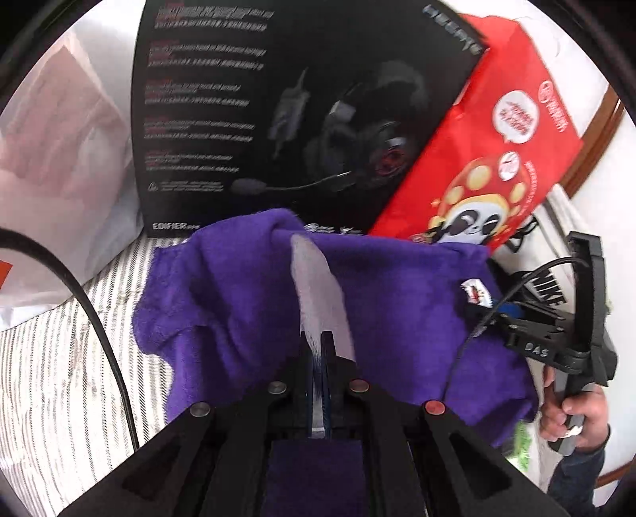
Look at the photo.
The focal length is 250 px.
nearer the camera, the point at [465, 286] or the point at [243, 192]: the point at [243, 192]
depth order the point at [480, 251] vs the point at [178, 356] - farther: the point at [480, 251]
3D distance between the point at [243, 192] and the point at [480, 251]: 27 cm
